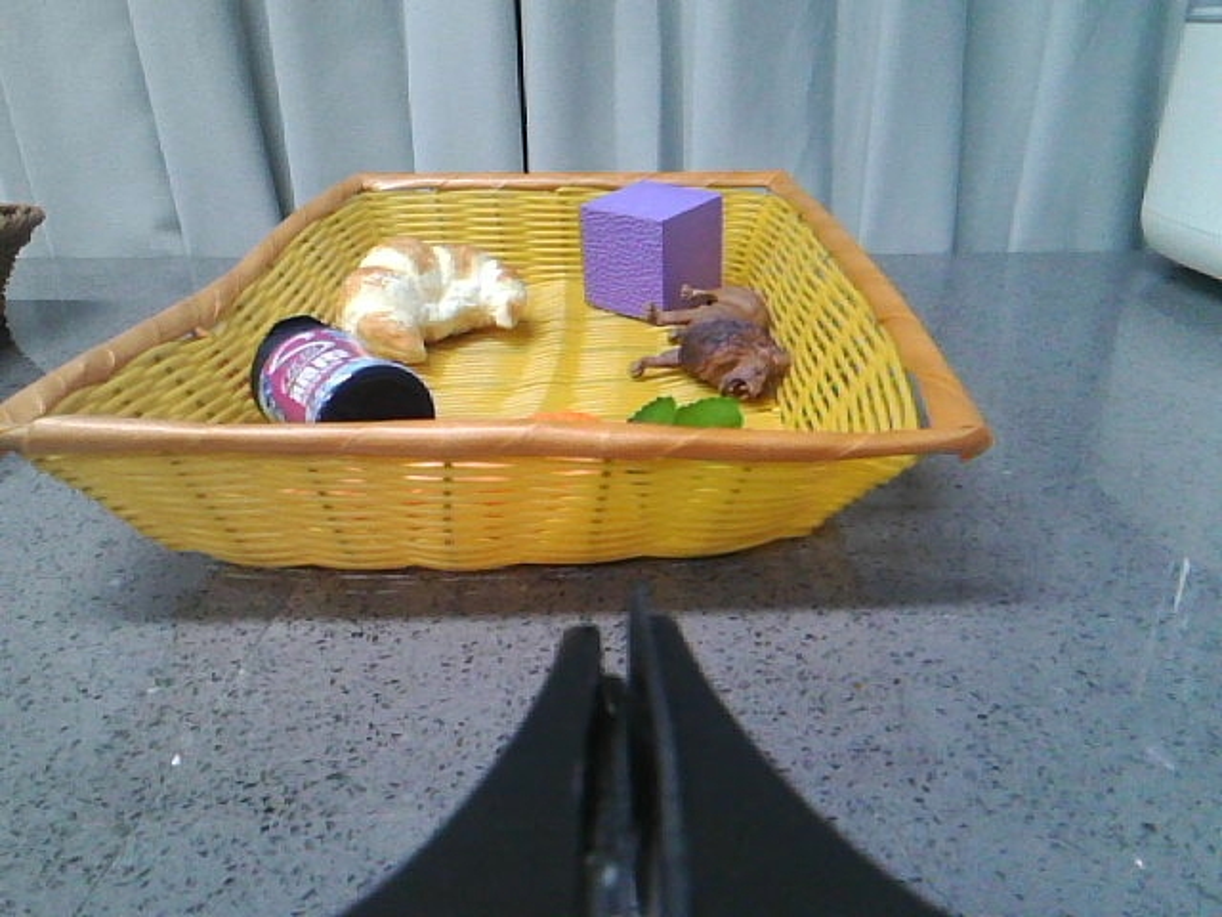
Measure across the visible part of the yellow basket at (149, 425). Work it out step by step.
Real size ≈ 28.9 cm
Opposite edges: (48, 373), (947, 368)
Apparent size = √((947 − 48)² + (373 − 368)²) = 899 px
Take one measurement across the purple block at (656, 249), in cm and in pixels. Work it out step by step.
Real size ≈ 7.9 cm
Opposite edges: (583, 249), (720, 249)
Apparent size = 720 − 583 = 137 px
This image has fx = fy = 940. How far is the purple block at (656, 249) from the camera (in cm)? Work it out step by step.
Depth = focal length × real size ÷ apparent size = 940 × 7.9 ÷ 137 = 54.2 cm
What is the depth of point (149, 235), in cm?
76.9
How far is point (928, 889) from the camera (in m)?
0.198
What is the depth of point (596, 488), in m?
0.270
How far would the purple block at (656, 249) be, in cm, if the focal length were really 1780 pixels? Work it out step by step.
Depth = focal length × real size ÷ apparent size = 1780 × 7.9 ÷ 137 = 102.6 cm
